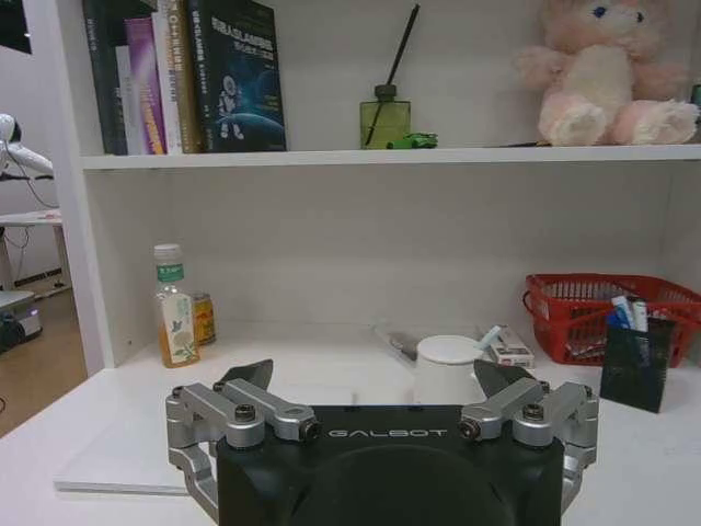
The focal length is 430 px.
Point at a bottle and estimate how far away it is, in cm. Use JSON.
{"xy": [179, 351], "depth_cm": 71.5}
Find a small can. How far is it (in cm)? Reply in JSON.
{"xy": [205, 333], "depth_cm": 79.9}
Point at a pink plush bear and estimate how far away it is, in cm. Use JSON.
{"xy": [607, 95], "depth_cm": 63.1}
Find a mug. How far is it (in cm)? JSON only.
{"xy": [446, 380], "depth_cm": 52.5}
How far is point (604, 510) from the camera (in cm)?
41.3
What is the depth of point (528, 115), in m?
0.77
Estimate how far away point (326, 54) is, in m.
0.79
